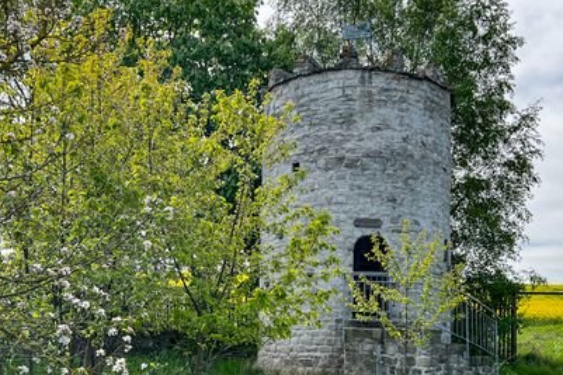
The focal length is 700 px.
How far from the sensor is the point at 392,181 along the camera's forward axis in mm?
14367

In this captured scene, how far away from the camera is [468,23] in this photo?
21236 mm

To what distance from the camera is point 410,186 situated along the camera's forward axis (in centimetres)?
1449

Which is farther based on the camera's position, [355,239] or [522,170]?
[522,170]

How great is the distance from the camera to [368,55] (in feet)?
73.2

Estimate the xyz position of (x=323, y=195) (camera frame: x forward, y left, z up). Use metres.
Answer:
(14.49, -0.88, -0.18)

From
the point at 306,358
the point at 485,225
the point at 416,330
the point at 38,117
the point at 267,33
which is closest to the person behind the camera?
the point at 38,117

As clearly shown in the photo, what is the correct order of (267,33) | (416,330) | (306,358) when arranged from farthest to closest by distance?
1. (267,33)
2. (306,358)
3. (416,330)

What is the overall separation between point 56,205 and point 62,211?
98 mm

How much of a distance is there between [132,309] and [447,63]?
48.5 feet

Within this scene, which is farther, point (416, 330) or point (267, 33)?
point (267, 33)

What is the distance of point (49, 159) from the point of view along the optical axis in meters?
5.98

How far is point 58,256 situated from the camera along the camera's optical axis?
6.50 m

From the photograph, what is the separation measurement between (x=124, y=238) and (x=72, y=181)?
1.58 m

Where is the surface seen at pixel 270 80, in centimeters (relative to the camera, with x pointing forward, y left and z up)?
(1648, 26, 249)

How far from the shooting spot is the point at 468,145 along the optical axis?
20.8 metres

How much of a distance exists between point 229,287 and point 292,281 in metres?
0.81

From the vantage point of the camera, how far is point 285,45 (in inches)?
859

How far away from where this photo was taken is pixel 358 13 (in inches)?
901

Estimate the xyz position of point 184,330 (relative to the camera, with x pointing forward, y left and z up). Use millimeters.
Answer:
(8717, 1203, -1783)

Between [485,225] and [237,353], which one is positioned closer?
[237,353]

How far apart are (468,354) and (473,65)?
10426mm

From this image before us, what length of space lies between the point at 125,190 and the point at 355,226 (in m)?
7.17
